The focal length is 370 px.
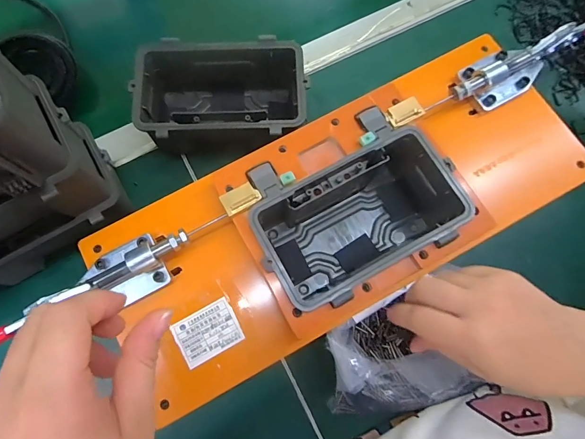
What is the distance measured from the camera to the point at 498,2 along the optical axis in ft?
1.646

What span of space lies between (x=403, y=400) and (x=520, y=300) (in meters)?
0.137

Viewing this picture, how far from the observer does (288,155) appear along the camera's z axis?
13.02 inches

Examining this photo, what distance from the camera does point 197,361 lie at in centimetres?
30.4

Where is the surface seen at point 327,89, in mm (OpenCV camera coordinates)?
(41, -164, 464)

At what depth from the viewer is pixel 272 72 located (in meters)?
0.434

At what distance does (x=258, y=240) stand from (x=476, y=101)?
0.254 metres

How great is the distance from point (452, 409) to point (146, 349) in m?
0.259

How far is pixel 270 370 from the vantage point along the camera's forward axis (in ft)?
1.236

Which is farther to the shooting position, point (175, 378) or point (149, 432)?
point (175, 378)

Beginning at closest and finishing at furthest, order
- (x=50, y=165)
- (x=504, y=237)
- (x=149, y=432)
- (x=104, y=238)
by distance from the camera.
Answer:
(x=149, y=432)
(x=50, y=165)
(x=104, y=238)
(x=504, y=237)

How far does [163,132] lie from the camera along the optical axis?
351 mm

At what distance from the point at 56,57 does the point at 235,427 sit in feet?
1.521

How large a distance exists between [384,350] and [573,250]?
0.266 m

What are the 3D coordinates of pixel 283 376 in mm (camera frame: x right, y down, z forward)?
(-11, 160, 376)

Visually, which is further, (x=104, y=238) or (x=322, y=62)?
(x=322, y=62)

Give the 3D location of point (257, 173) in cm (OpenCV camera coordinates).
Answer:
(-3.2, -4.0, 31.7)

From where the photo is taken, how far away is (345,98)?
1.527 ft

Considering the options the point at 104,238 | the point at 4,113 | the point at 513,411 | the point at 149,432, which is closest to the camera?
the point at 149,432

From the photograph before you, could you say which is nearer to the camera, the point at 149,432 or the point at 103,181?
the point at 149,432

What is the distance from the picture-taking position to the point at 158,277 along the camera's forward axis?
0.307 meters

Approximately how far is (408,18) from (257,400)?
1.635 feet

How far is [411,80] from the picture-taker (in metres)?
0.418
